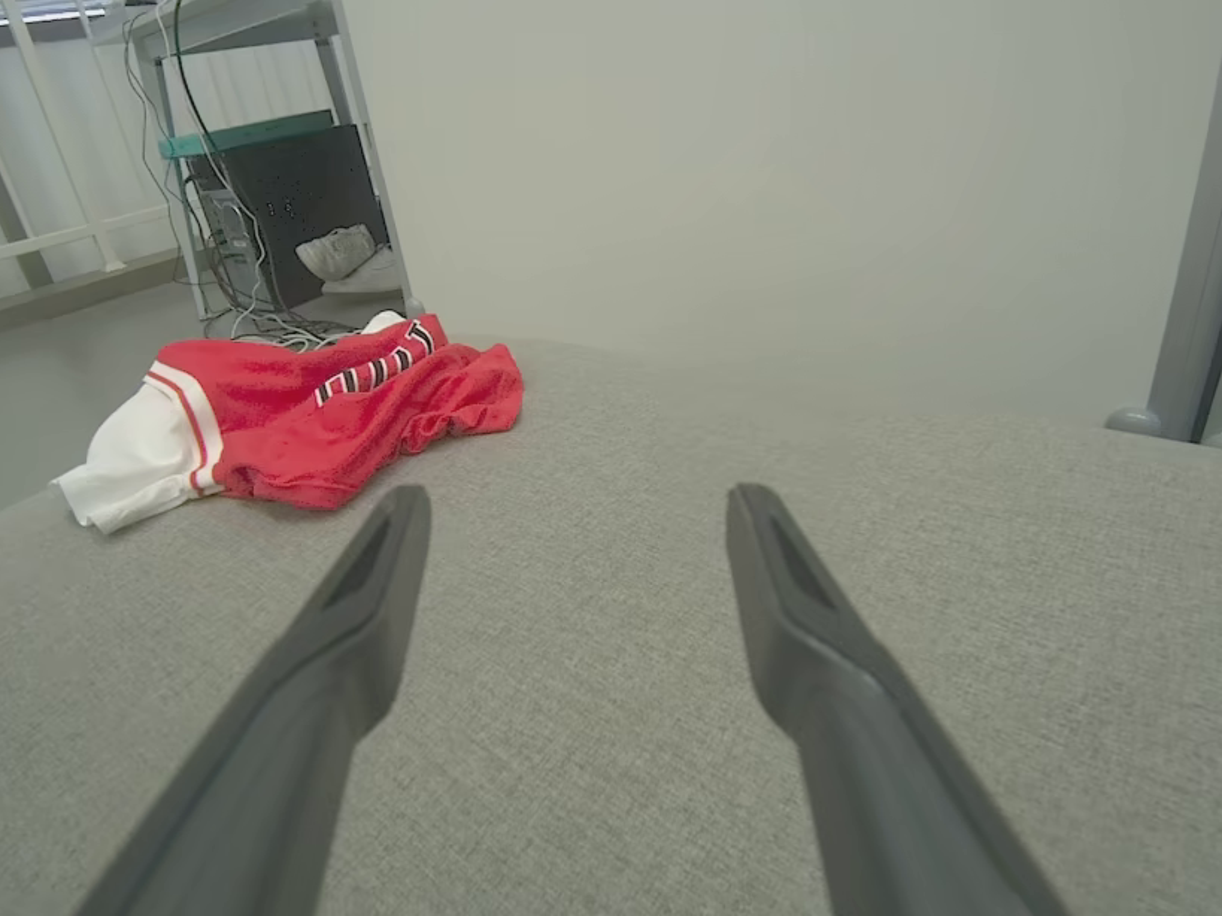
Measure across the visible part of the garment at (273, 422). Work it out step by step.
Real size: about 24.4 cm
Edges: (90, 447), (521, 389)
Apparent size = sqrt((521 - 90)^2 + (447 - 389)^2) = 435 px
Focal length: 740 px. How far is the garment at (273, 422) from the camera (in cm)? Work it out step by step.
Depth = focal length * real size / apparent size = 740 * 24.4 / 435 = 41.5 cm
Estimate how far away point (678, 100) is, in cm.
74.5
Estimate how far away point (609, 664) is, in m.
0.240
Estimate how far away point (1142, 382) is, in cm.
58.5
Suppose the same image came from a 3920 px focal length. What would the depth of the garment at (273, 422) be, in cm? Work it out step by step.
Depth = focal length * real size / apparent size = 3920 * 24.4 / 435 = 219.9 cm
